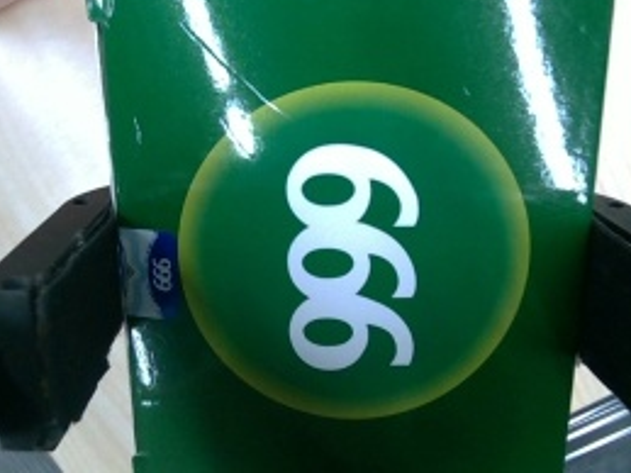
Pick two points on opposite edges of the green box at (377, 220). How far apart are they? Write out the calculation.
Real span ~ 7.1 cm
Endpoints: (120, 220), (588, 220)
Span in the image = 588 - 120 = 468 px
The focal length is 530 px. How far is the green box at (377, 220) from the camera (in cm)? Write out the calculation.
Distance from the camera = focal length * real span / span in the image = 530 * 7.1 / 468 = 8.0 cm
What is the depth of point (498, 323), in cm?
8.1
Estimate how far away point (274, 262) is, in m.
0.081
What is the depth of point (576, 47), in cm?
7.3
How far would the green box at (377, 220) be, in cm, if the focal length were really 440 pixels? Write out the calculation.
Distance from the camera = focal length * real span / span in the image = 440 * 7.1 / 468 = 6.7 cm
